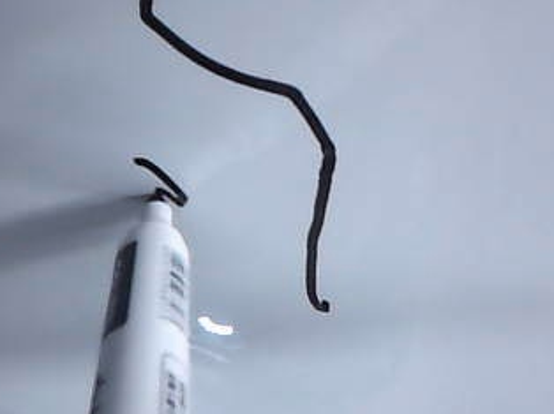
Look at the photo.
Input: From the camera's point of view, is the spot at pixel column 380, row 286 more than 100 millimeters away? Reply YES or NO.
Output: YES
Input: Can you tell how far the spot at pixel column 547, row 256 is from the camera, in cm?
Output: about 15.7 centimeters
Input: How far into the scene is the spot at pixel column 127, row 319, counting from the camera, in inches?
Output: about 5.1 inches
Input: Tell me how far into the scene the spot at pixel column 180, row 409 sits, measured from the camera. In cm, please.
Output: about 11.6 centimeters
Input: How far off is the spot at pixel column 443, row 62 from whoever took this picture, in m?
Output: about 0.140 meters
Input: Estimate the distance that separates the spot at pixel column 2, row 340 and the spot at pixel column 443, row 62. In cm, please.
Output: about 17.8 centimeters
